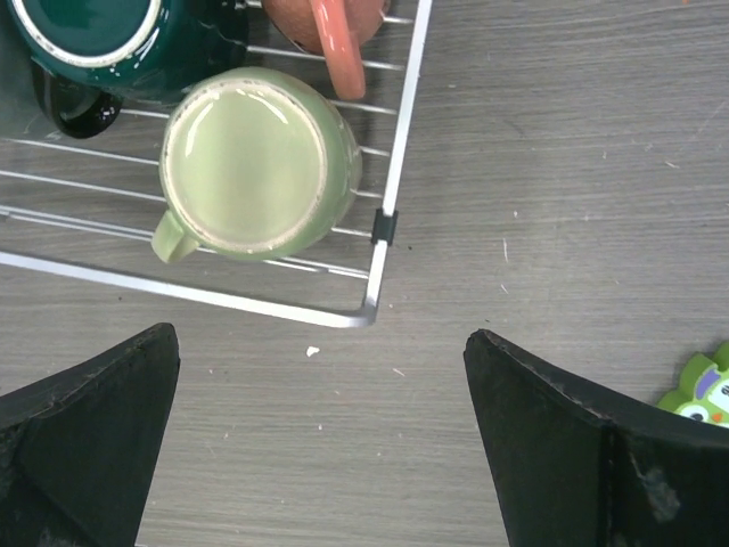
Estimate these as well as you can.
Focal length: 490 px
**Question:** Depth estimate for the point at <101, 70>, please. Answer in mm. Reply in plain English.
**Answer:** The depth of the point at <101, 70> is 204 mm.

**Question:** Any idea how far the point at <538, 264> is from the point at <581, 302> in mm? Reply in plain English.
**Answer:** The actual distance between the point at <538, 264> and the point at <581, 302> is close to 40 mm.

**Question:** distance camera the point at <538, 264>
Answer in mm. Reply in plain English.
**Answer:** Relative to the camera, the point at <538, 264> sits at a depth of 337 mm.

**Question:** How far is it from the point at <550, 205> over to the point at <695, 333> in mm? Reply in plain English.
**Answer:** distance from the point at <550, 205> to the point at <695, 333> is roughly 130 mm

